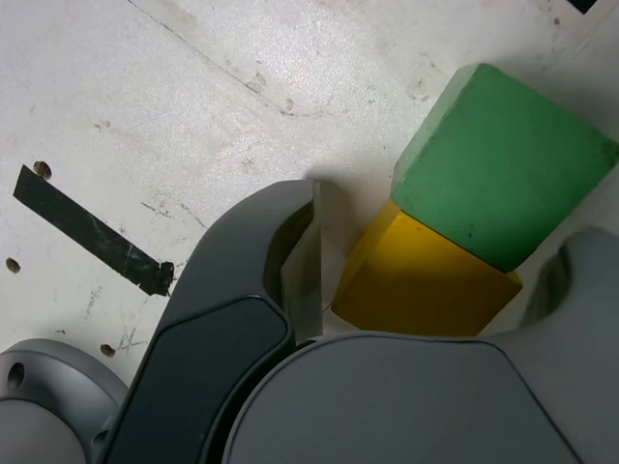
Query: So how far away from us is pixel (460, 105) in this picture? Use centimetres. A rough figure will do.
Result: 9 centimeters
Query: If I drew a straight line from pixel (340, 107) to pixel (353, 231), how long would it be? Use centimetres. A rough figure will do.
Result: 5 centimeters
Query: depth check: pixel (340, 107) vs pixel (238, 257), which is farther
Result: pixel (340, 107)
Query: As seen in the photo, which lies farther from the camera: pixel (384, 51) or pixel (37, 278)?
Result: pixel (37, 278)
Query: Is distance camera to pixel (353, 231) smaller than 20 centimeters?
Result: yes
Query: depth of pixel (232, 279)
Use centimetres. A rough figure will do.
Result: 8 centimeters
